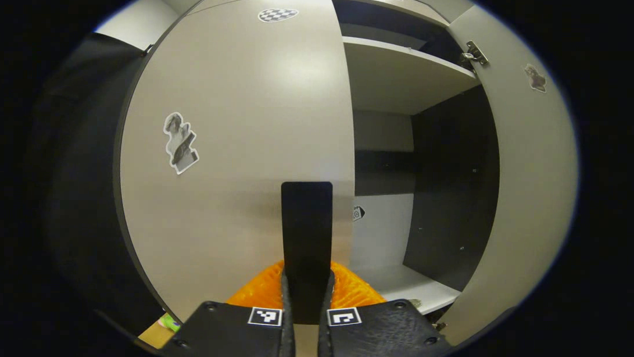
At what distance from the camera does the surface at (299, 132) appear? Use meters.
0.138 m

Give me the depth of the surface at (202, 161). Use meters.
0.131 m

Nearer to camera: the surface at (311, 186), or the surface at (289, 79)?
the surface at (311, 186)

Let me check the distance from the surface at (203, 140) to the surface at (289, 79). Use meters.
0.093 m

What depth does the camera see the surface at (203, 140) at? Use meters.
0.130 m

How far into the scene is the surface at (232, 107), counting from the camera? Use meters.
0.132 m

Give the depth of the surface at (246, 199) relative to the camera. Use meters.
0.135 m

